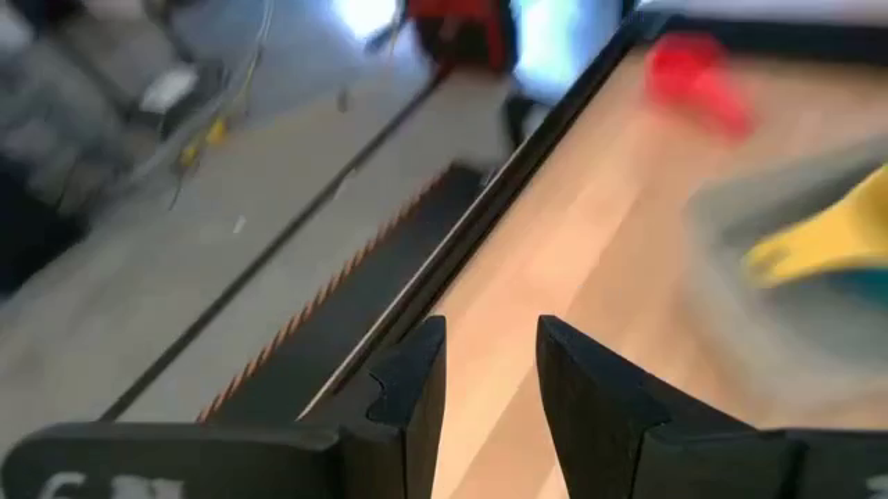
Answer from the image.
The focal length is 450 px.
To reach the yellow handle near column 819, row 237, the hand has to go right.
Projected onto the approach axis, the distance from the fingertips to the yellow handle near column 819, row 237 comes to 17 cm.
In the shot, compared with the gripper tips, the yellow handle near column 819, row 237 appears higher.
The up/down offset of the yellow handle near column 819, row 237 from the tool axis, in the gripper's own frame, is 3 cm down.
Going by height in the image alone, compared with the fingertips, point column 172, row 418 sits lower.
